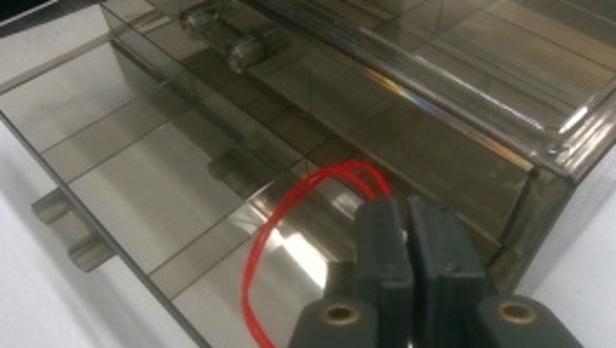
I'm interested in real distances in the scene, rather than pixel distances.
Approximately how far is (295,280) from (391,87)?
10.6cm

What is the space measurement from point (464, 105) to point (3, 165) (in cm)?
24.0

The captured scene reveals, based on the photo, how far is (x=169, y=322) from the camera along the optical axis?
0.191m

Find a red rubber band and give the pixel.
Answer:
[260, 271]

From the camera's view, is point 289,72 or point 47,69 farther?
point 47,69

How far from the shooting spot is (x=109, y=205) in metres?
0.234

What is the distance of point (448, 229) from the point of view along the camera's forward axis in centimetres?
8.7

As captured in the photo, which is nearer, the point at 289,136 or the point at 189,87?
the point at 289,136

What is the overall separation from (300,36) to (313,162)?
4.9 cm

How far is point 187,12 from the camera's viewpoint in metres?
0.177

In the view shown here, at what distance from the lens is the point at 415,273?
0.082m

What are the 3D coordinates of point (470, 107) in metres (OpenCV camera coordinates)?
(0.037, -0.015, 0.107)

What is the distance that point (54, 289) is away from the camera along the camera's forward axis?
0.205 metres

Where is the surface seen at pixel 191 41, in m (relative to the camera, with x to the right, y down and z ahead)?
(-0.045, -0.052, 0.198)

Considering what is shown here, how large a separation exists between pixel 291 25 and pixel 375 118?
0.036 meters

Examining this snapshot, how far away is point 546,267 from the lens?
169mm

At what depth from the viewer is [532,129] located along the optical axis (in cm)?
10.1

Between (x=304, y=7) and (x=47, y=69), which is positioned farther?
(x=47, y=69)
